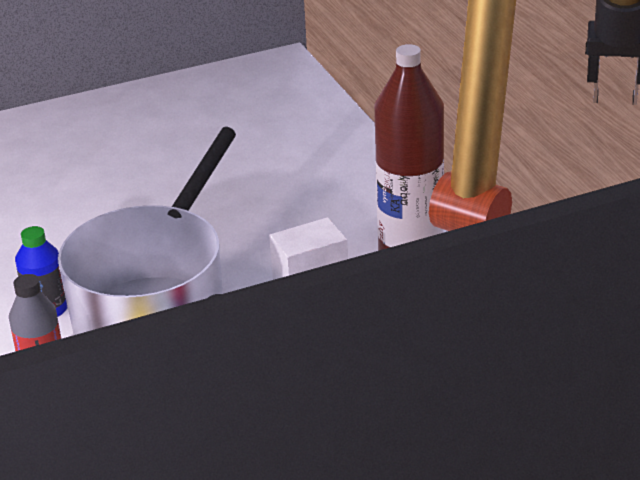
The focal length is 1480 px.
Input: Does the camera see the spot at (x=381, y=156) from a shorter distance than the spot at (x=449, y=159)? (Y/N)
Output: Y
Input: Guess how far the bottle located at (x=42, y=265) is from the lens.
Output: I'd estimate 6.2 feet.
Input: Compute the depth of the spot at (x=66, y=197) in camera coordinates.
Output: I'd say 7.1 feet.
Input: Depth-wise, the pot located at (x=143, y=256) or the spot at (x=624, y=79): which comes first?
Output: I'd say the pot located at (x=143, y=256).
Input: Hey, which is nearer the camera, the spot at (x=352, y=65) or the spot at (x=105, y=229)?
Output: The spot at (x=105, y=229).
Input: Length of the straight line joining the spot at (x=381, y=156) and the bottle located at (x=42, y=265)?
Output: Around 1.5 feet, point to point.
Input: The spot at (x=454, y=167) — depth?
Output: Its depth is about 5.8 feet.
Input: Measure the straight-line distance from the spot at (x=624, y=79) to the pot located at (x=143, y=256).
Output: Roughly 8.5 feet.
